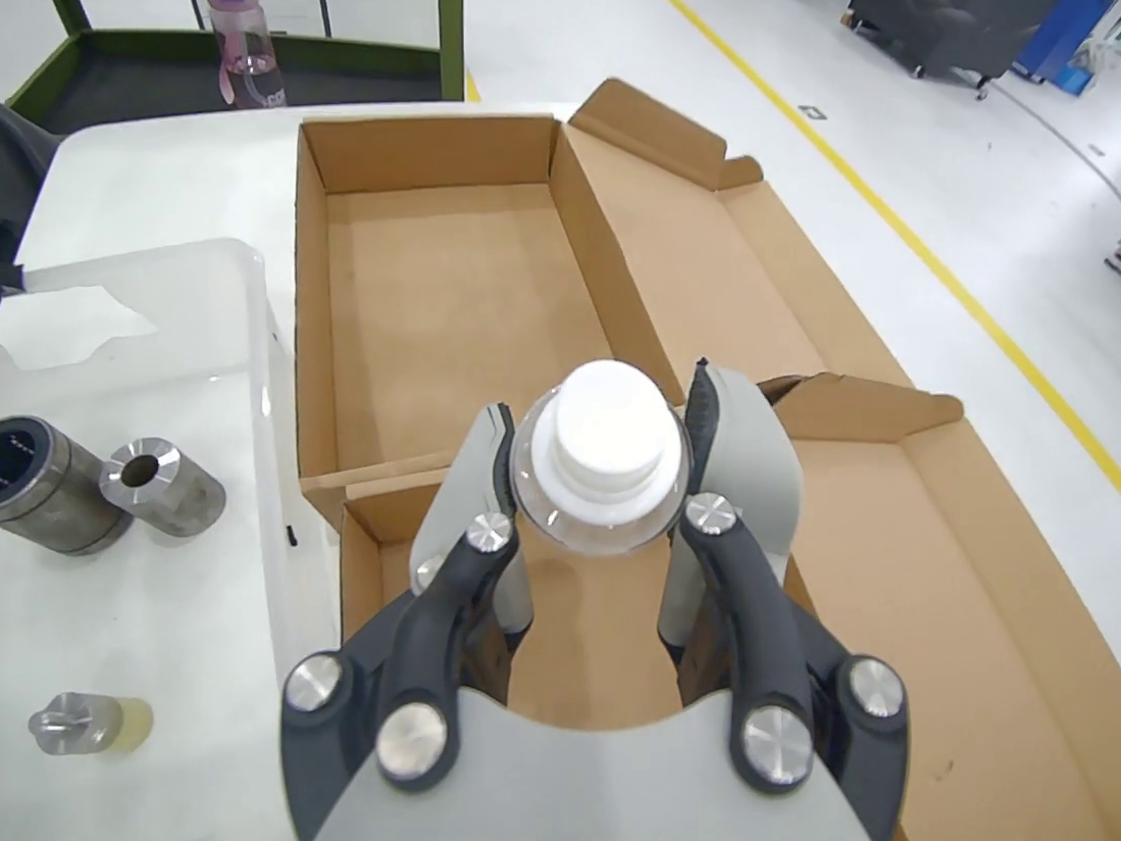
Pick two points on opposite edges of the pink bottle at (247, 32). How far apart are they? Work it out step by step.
True span: about 7.4 cm
Endpoints: (217, 38), (268, 29)
Apparent span = sqrt((268 - 217)^2 + (38 - 29)^2) = 52 px
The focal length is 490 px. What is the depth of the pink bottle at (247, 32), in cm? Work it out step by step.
Distance from the camera = focal length * true span / apparent span = 490 * 7.4 / 52 = 69.7 cm
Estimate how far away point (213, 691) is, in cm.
24.1
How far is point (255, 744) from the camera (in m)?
0.23
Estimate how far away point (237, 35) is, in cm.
65.9
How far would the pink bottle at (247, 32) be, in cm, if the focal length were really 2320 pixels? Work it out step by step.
Distance from the camera = focal length * true span / apparent span = 2320 * 7.4 / 52 = 330.2 cm
